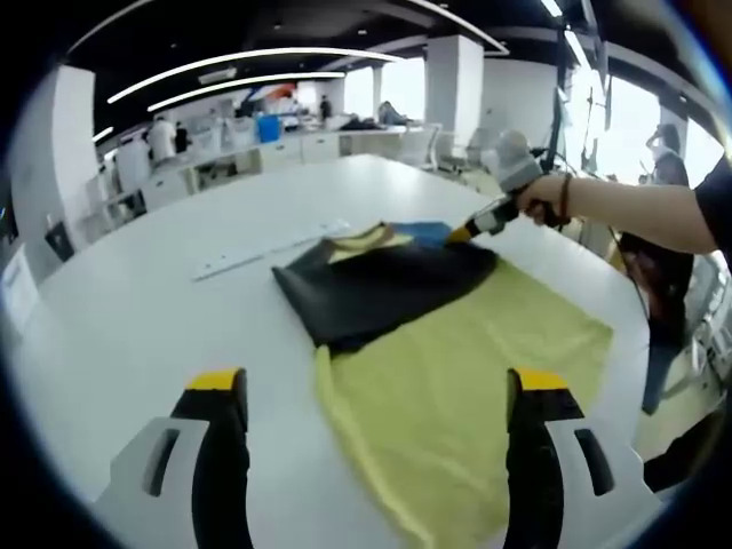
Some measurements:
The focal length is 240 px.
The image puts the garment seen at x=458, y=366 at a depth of 22 centimetres.
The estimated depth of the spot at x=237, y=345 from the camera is 23 centimetres.
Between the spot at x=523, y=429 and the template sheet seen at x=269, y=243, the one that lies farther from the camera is the template sheet seen at x=269, y=243.
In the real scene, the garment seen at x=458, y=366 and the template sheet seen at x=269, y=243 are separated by 35 centimetres, point to point.
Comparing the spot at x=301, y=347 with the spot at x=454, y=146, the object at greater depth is the spot at x=454, y=146.
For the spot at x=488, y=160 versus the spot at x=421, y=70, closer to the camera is the spot at x=488, y=160.
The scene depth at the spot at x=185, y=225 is 47 centimetres.
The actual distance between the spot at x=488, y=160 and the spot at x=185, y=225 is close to 67 centimetres.
